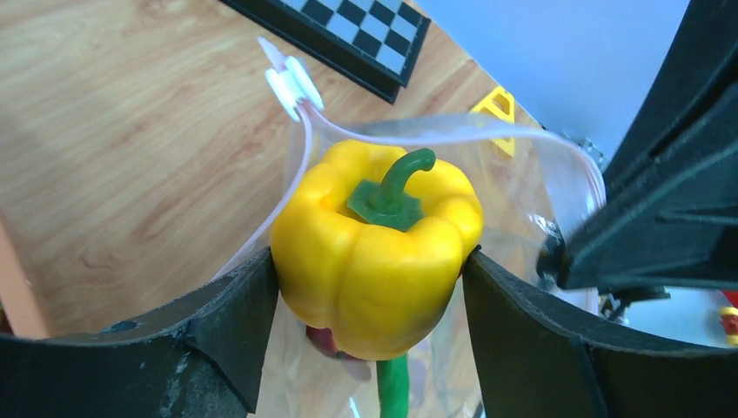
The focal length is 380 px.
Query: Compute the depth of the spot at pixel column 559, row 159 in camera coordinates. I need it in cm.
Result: The depth is 11.2 cm.
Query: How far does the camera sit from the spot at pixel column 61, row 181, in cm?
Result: I'd say 31.0 cm.
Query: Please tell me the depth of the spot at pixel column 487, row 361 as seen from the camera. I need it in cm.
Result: The spot at pixel column 487, row 361 sits about 11.6 cm away.
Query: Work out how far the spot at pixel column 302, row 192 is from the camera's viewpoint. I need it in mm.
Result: 128 mm from the camera.
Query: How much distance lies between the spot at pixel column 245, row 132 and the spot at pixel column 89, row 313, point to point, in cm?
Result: It's about 21.5 cm.
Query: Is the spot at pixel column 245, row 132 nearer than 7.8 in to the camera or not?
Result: no
